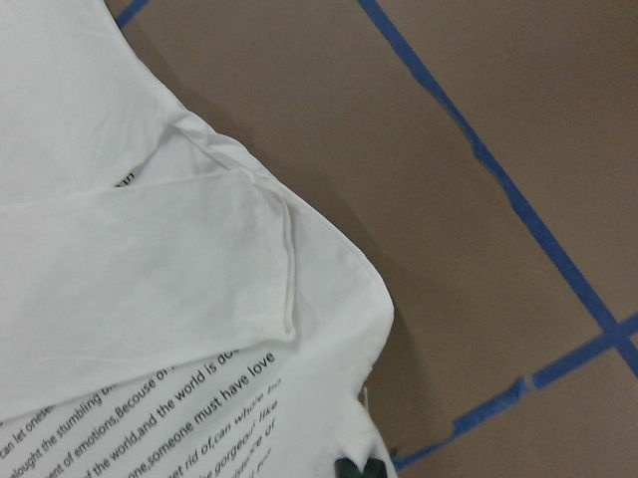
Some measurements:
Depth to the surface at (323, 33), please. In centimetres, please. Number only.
33.0
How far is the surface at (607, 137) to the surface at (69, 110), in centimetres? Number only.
39.7
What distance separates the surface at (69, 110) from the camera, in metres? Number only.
0.376
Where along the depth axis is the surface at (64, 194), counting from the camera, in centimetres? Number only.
37.8
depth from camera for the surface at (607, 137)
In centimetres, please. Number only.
28.7
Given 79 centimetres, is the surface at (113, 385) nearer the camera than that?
yep
